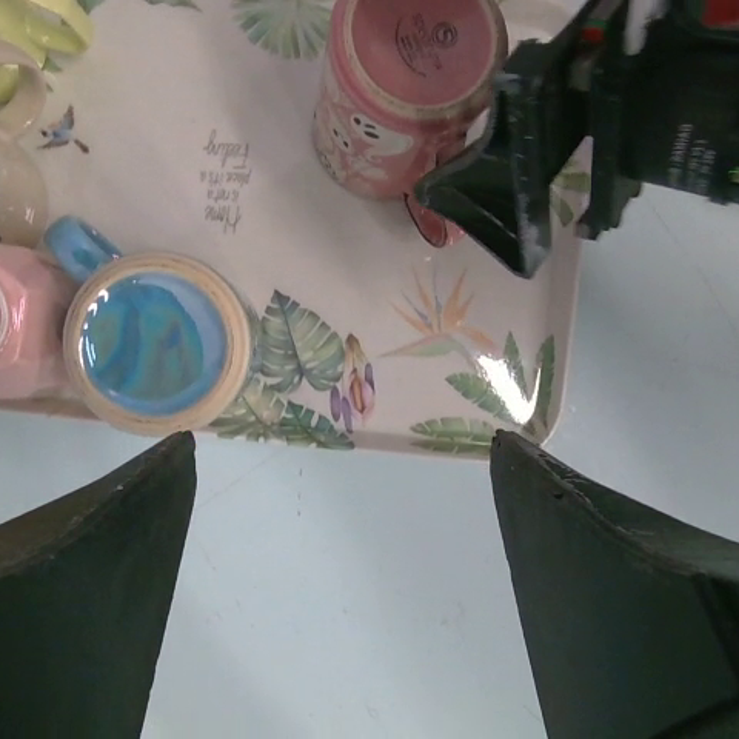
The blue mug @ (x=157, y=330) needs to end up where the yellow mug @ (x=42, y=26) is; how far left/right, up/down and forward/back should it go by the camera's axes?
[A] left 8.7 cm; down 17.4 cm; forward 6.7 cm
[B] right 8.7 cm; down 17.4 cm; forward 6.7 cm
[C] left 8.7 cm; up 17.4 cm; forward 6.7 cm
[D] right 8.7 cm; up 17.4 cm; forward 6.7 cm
C
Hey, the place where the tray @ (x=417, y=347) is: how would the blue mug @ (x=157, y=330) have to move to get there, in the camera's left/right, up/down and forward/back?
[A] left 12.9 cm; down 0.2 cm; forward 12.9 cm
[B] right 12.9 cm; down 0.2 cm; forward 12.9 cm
B
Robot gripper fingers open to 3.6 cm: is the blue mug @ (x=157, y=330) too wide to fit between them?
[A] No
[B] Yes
B
